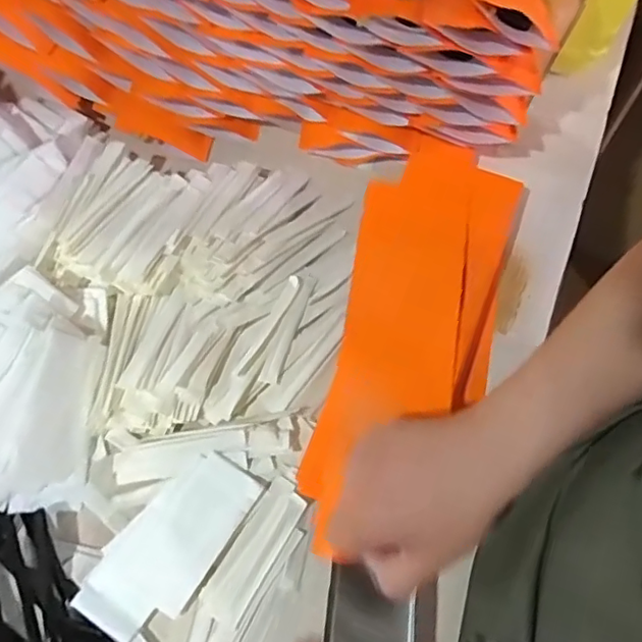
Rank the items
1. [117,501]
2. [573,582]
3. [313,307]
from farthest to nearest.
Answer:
[313,307], [117,501], [573,582]

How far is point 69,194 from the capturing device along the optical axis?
44.7 centimetres

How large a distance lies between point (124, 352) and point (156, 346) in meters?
0.028

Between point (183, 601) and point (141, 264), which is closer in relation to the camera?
point (183, 601)

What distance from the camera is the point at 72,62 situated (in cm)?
48.0

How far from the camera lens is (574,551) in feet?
1.003

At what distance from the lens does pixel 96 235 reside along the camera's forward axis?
430 millimetres

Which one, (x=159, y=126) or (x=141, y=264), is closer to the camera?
(x=141, y=264)

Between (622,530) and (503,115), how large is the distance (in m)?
0.299

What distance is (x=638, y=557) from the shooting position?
25.4cm

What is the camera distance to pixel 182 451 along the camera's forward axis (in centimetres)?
39.9

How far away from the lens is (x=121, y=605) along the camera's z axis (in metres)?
0.369

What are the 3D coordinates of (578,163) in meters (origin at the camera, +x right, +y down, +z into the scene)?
(0.223, -0.136, 0.495)

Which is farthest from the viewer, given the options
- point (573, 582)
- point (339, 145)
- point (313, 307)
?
point (339, 145)

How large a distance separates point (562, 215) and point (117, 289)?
365 millimetres

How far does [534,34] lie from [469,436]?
279 mm

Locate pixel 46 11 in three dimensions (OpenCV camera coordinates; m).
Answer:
(-0.213, -0.240, 0.463)

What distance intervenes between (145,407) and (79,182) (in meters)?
0.181

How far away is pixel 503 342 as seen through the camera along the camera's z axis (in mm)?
440

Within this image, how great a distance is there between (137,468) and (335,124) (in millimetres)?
309

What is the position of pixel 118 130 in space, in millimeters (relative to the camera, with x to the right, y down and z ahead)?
(-172, -162, 504)

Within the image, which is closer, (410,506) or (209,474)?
(410,506)

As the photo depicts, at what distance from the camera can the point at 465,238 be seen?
45.1 centimetres
